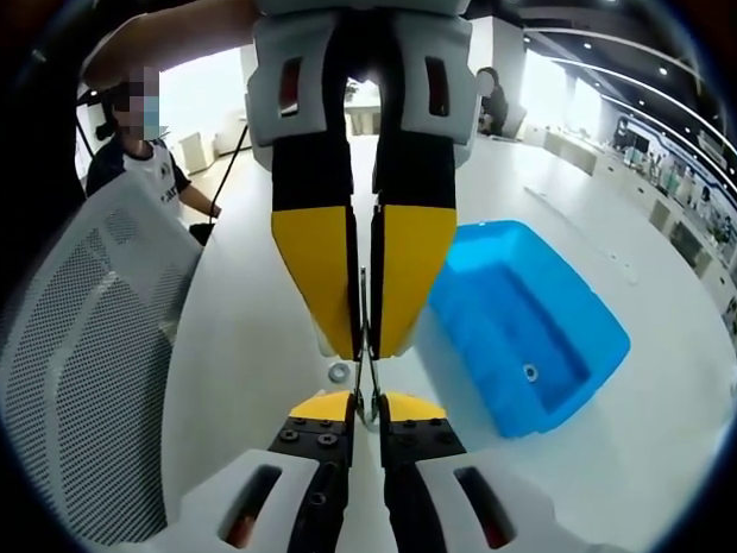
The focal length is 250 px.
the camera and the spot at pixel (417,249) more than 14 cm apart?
No
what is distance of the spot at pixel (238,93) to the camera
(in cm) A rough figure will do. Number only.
289
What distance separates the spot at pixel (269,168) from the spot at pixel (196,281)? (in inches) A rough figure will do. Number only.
9
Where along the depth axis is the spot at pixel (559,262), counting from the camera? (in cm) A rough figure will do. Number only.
17
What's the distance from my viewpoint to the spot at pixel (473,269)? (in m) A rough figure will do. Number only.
0.23
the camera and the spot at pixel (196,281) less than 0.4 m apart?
Yes
